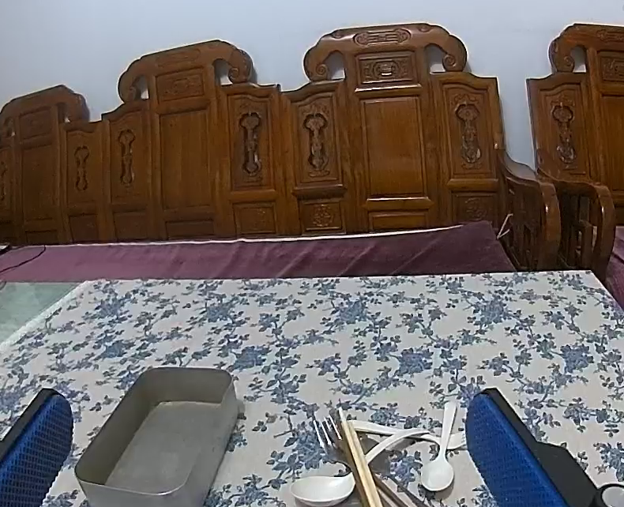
The distance between the lens and pixel (179, 169) is 5.4 feet.
Measured point to point, pixel (179, 157) and pixel (410, 449) are 4.6 feet apart.
The distance from the camera to pixel (67, 80) is 5.6 feet.
Along the camera's viewing axis, pixel (179, 157) is 5.4 feet out.
